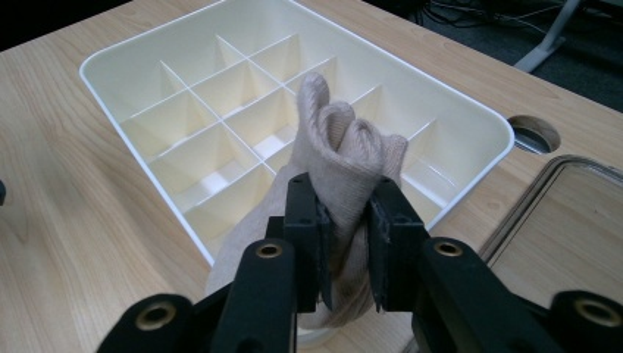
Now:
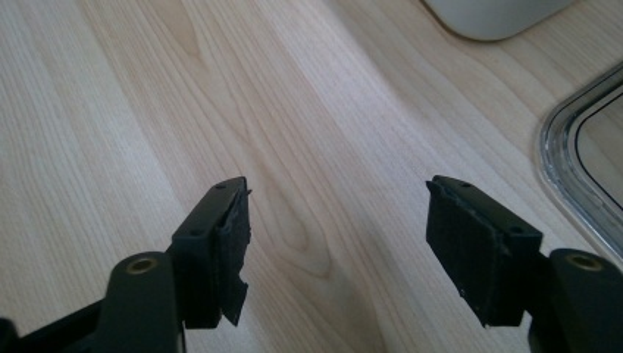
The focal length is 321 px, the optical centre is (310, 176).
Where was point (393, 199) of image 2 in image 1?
out of view
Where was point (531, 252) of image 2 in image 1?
on the gripper
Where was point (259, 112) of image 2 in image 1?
out of view
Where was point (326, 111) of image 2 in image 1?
out of view
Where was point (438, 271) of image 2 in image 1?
out of view
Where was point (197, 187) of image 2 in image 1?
out of view
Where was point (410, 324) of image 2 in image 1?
out of view
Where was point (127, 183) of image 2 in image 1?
out of view
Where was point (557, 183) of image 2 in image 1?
out of view
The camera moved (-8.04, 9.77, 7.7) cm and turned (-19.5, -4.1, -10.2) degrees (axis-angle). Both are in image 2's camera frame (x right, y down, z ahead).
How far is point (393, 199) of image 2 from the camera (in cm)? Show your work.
Match in image 1: out of view, so can't triangulate
Depth ~ 13.3 cm
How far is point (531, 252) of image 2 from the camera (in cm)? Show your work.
Match in image 1: it moves with the camera, so can't triangulate
Depth ~ 6.5 cm
